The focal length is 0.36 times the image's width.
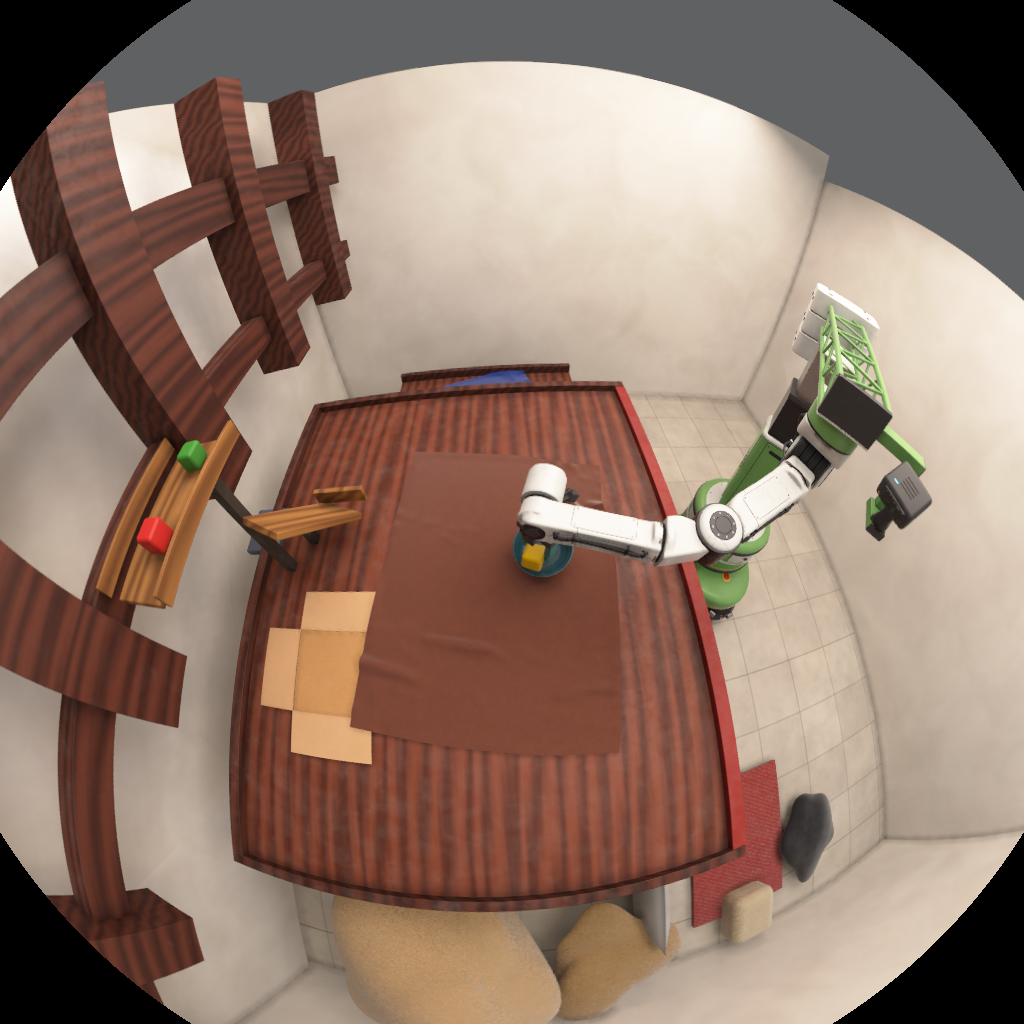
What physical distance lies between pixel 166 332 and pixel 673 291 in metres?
2.453

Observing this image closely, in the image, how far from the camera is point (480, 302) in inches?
75.28

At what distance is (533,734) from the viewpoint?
2.277 ft

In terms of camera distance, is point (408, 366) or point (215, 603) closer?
point (215, 603)

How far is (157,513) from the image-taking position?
46.2 cm

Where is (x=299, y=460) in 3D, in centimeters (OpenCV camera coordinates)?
(-75.5, -18.3, 113.4)

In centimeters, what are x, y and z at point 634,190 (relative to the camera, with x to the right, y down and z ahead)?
(65.3, -171.3, 132.6)

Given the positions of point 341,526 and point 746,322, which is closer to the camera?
point 341,526

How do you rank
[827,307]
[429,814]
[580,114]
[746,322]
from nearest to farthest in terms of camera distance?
[429,814], [827,307], [580,114], [746,322]

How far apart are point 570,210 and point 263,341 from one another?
1627mm

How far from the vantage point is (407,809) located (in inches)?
23.16

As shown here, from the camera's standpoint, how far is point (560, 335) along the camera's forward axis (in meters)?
2.137

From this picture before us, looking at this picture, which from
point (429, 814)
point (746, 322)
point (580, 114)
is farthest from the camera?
point (746, 322)

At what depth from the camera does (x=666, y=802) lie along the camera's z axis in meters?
0.583

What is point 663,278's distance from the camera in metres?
1.777

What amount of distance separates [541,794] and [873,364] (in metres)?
1.259

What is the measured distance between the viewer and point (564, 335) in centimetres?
213.8

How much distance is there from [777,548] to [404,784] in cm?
223.6

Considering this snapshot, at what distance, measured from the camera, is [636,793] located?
60.4cm

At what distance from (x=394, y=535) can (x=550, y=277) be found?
5.675ft

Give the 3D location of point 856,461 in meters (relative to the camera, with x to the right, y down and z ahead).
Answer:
(2.049, -0.300, 1.462)

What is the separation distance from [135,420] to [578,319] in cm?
224.1

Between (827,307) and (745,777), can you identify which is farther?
(745,777)
